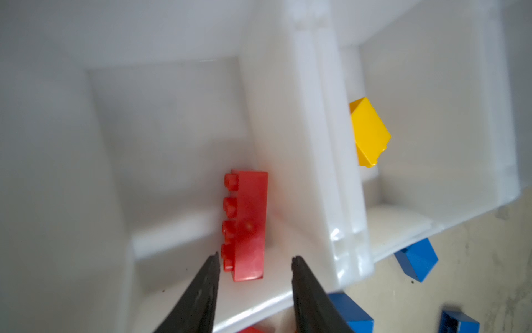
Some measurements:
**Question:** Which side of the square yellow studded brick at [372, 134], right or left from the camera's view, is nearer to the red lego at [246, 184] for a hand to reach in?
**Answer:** left

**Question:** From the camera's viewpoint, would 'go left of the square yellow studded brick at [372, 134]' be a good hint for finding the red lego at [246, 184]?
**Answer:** yes

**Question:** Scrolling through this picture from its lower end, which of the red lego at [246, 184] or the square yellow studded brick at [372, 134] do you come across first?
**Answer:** the red lego

